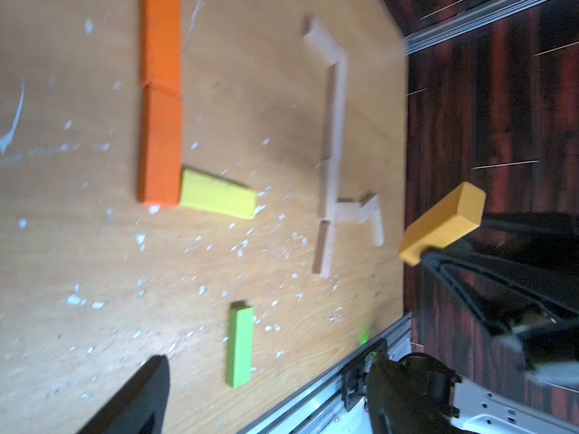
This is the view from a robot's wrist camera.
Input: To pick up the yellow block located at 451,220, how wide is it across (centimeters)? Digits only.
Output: 2.8
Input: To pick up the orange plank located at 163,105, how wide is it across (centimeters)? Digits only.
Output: 3.2
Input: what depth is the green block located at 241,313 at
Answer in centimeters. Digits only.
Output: 28.4
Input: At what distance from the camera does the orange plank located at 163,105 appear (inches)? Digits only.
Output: 8.6
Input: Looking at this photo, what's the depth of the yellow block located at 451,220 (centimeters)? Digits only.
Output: 17.1
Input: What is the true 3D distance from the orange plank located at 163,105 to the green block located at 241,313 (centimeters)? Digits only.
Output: 20.3
